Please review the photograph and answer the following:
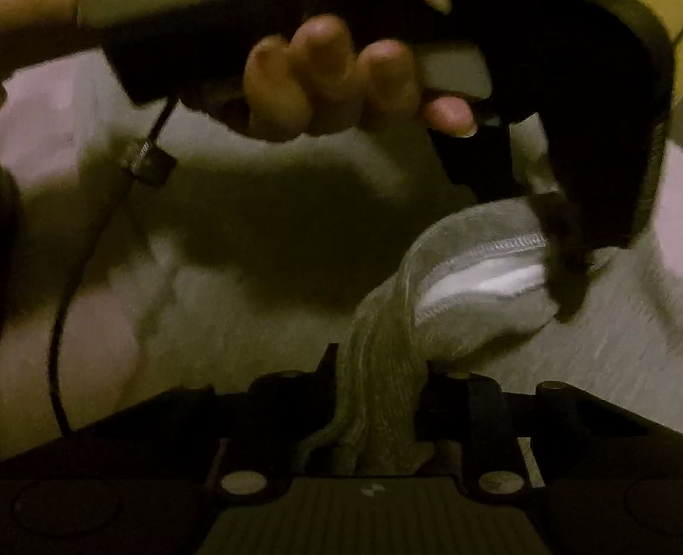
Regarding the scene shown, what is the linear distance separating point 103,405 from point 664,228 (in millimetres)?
462

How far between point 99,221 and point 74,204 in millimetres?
26

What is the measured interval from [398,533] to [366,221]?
228 mm

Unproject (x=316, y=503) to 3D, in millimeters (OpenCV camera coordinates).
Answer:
(-4, 31, 55)

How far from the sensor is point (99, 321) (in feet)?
0.698

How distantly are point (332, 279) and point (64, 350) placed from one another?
159 millimetres

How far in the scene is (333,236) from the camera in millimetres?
259

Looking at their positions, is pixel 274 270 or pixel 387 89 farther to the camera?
pixel 274 270

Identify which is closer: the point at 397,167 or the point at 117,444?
the point at 117,444

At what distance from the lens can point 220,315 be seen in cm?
22.8

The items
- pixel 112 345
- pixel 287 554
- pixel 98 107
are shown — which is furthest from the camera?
pixel 98 107

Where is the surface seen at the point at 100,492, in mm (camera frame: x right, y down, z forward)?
(-36, 32, 52)

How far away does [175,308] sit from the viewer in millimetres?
225

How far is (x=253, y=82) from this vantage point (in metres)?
0.110

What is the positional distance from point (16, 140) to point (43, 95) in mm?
51

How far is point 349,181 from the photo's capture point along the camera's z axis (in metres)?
0.277

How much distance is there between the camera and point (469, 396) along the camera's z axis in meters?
0.089

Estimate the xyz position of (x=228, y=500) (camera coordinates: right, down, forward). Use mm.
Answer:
(-17, 32, 55)

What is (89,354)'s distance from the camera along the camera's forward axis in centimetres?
20.4

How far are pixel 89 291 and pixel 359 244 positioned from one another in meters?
0.162

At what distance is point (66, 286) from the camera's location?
0.217 m

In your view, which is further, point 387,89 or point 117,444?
point 387,89

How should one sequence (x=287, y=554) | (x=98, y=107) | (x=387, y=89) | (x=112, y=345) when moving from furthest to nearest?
(x=98, y=107), (x=112, y=345), (x=387, y=89), (x=287, y=554)
